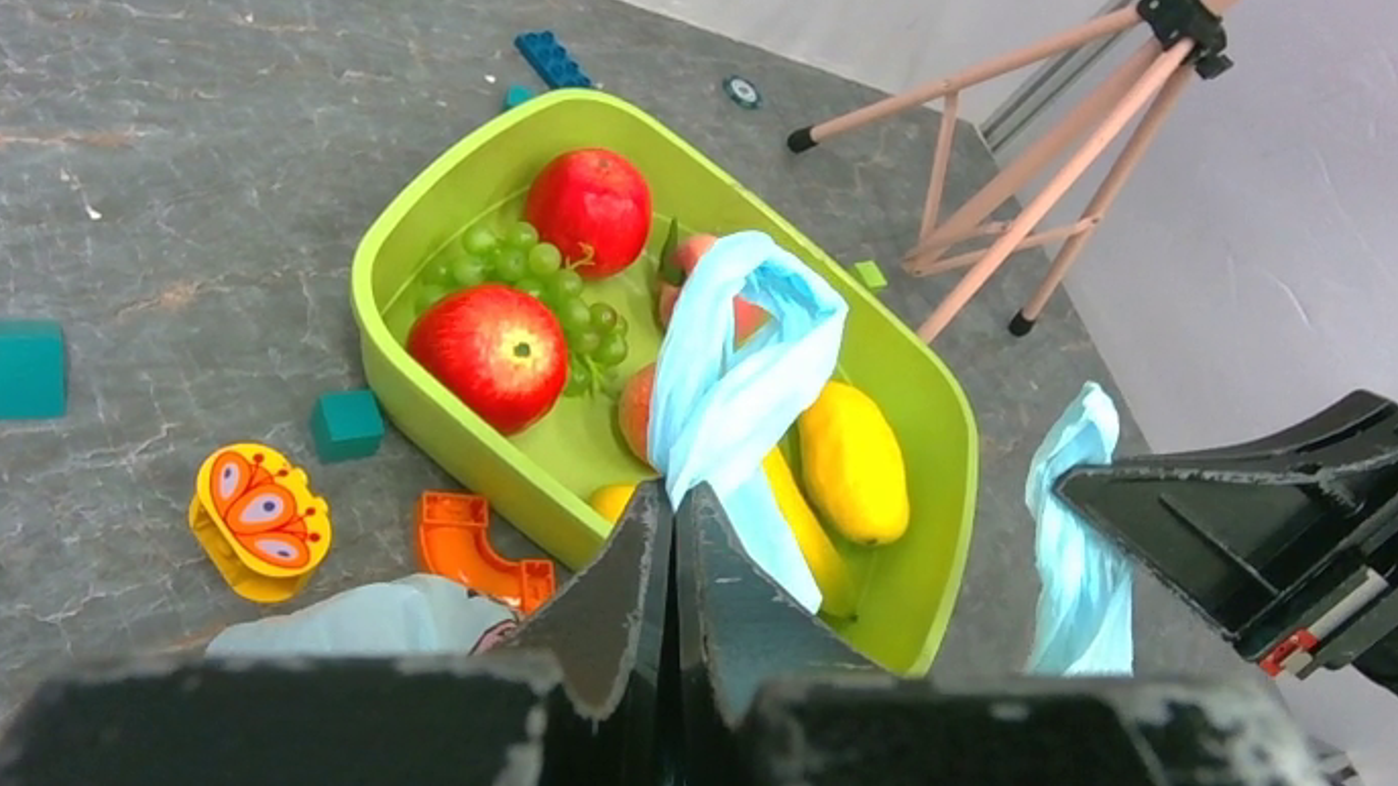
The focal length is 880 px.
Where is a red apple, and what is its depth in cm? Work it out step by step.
Pixel: (485, 341)
Opposite edges: (444, 300), (556, 400)
Apparent size = sqrt((556 - 444)**2 + (400 - 300)**2) = 150 px
Real size ~ 7.1 cm
Distance = focal length * real size / apparent size = 880 * 7.1 / 150 = 41.7 cm
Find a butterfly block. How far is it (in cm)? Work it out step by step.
Pixel: (257, 512)
Opposite edges: (213, 455), (305, 583)
Apparent size = sqrt((305 - 213)**2 + (583 - 455)**2) = 158 px
Real size ~ 6.6 cm
Distance = focal length * real size / apparent size = 880 * 6.6 / 158 = 36.8 cm
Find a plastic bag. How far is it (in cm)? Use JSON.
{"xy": [729, 400], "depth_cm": 14.8}
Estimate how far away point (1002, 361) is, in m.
0.80
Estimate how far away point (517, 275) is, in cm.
48.5
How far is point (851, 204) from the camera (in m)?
0.80
